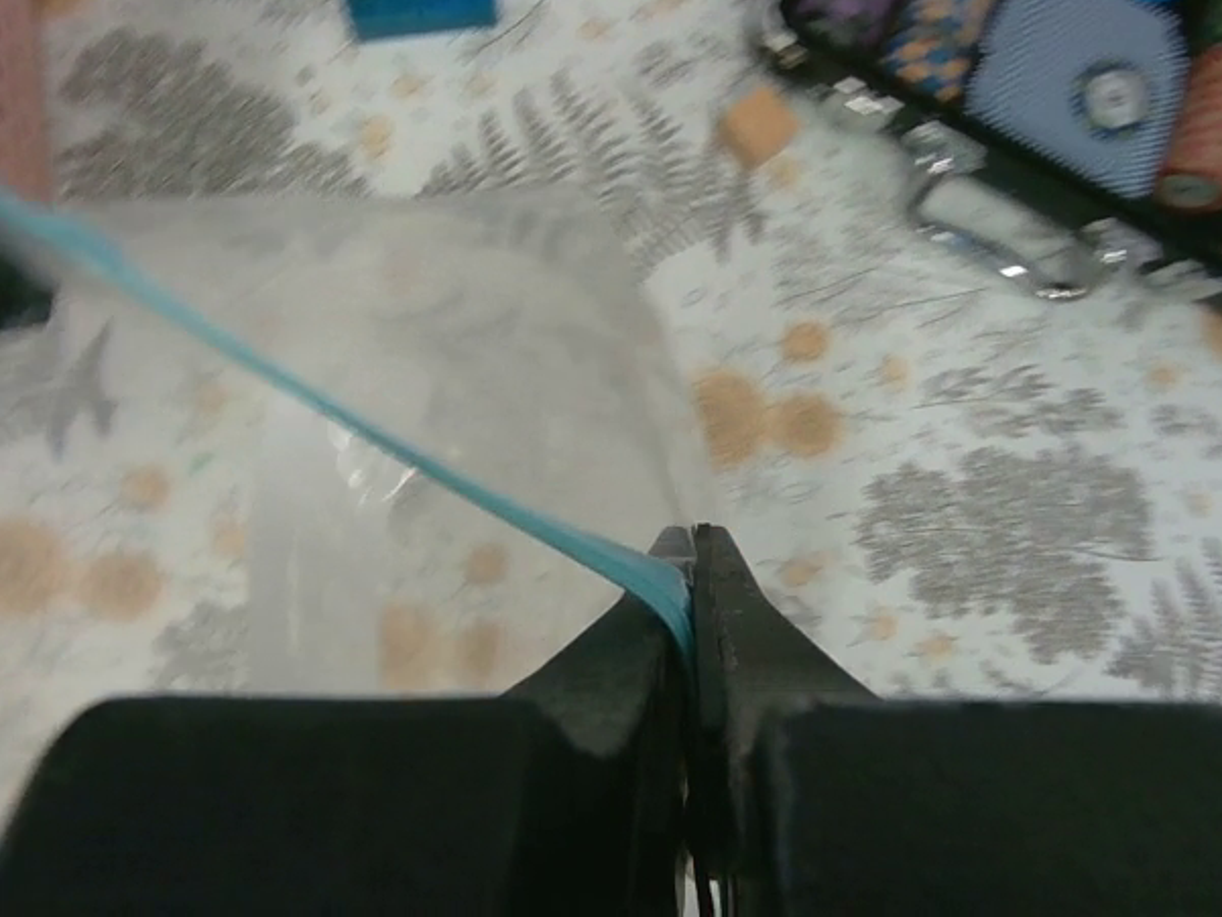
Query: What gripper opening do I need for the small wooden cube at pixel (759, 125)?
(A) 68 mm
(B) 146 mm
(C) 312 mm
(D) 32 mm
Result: D
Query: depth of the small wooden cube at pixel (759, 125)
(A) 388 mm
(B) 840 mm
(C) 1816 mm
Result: A
